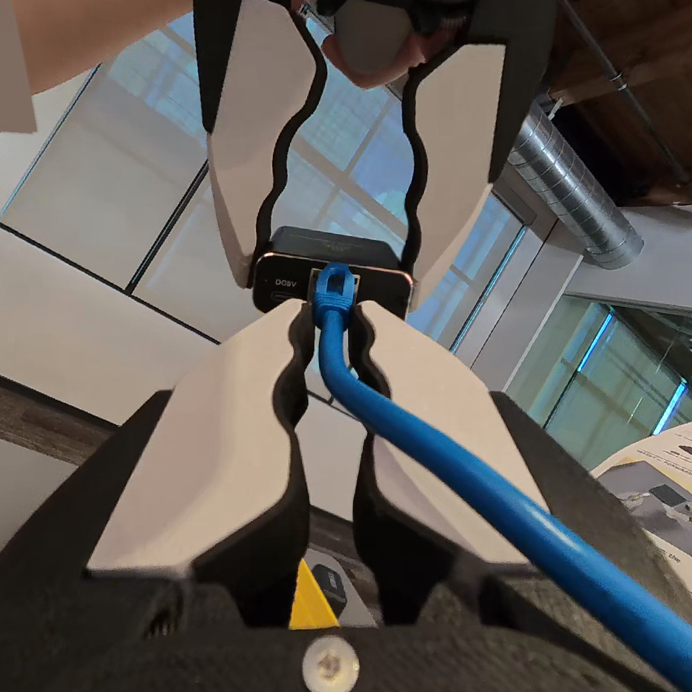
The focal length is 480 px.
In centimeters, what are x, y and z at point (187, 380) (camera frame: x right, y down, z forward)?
(-3.2, 0.7, 9.7)

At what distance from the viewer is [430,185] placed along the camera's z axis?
157 millimetres

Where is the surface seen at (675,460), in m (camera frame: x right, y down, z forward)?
(0.354, 0.121, 0.526)

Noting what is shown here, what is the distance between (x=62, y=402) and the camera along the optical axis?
106.79 inches

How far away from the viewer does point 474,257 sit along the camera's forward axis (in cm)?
378.2

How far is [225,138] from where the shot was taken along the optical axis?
0.147 m

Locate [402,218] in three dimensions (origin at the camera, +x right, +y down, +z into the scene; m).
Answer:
(0.407, -0.945, 3.459)

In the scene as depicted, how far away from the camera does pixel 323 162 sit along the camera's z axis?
10.263 ft

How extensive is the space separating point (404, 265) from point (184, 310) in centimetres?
294.3

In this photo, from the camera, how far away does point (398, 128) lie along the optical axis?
10.801ft

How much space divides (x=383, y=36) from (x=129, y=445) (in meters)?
0.153

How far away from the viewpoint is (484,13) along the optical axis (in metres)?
0.136

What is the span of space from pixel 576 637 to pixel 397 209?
11.626 feet

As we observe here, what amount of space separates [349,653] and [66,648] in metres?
0.033

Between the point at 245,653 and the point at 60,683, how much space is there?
0.019 m

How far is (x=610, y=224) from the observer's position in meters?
3.198

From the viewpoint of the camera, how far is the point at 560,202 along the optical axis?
311.1 cm
